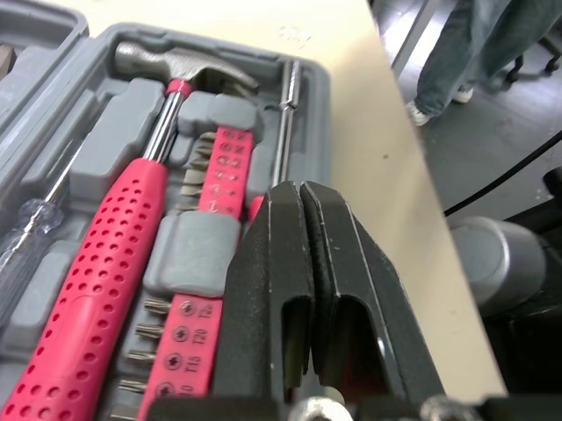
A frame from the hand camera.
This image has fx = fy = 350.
Between the point at [149, 170] and the point at [29, 228], the one more in the foreground is the point at [29, 228].
Measured in 3D, the distance from the long-shafted driver near [283, 132] to the point at [229, 286] is 11cm.
In the comparison between the long-shafted driver near [283, 132] and the point at [229, 286], the closer to the camera is the point at [229, 286].
Between the point at [402, 154] and the point at [36, 106], the one closer to the camera is the point at [36, 106].
The distance from the camera to the point at [181, 86] is 16cm.
The distance from the camera to the point at [104, 153] is 14cm.
